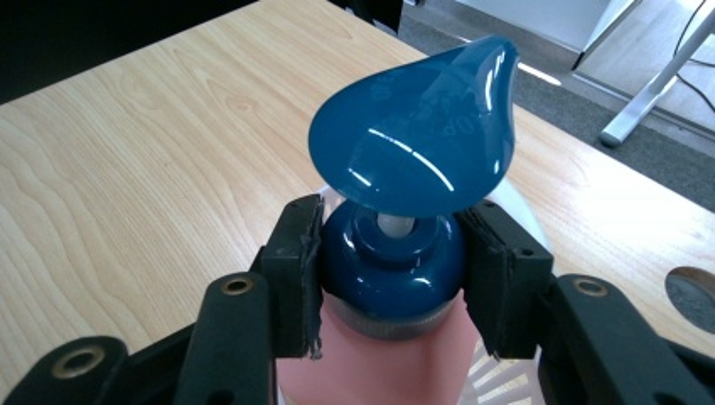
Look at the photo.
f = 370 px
Guess how far pixel (392, 280) is from the lens.
around 8.1 centimetres
Let me know the depth of pixel (166, 301).
around 24.6 centimetres
In this picture, how far from the camera is pixel (88, 255)?
around 26.4 centimetres
